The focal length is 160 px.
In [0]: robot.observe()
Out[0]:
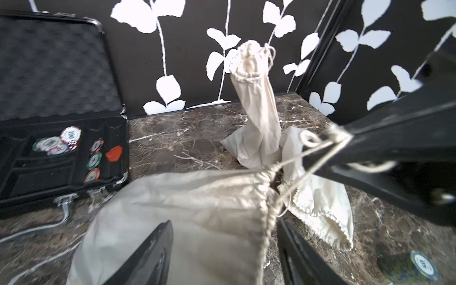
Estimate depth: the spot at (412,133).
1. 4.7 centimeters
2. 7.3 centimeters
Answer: 2.
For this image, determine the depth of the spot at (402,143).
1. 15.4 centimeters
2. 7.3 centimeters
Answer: 2.
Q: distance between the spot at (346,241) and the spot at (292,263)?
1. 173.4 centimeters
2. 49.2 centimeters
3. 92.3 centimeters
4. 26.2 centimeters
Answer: 4.
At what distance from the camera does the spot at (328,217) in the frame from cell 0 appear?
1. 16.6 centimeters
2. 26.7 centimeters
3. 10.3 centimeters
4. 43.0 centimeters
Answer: 2.
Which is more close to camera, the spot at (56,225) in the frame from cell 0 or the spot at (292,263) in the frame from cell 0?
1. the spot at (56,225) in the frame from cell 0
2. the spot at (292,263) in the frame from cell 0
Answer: 2.
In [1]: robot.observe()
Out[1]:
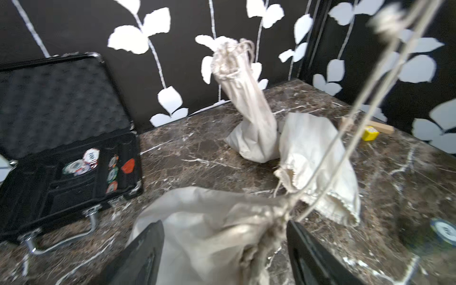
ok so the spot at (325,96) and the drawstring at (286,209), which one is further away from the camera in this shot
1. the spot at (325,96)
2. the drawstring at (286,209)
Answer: 1.
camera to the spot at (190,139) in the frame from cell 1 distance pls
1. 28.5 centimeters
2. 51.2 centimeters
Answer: 2.
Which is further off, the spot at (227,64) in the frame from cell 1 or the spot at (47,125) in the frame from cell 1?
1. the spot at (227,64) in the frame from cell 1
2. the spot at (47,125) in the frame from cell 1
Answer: 2.
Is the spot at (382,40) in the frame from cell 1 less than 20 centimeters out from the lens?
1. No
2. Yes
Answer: 1.
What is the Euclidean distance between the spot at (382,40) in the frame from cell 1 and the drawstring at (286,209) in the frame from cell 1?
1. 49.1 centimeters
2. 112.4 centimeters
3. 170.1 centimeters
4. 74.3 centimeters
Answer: 4.
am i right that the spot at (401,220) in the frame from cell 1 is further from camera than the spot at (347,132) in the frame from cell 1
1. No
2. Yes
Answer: 1.
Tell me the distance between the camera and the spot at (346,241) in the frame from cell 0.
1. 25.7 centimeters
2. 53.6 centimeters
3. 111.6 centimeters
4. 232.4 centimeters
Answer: 1.
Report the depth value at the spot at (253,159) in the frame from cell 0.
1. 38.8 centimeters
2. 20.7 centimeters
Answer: 1.
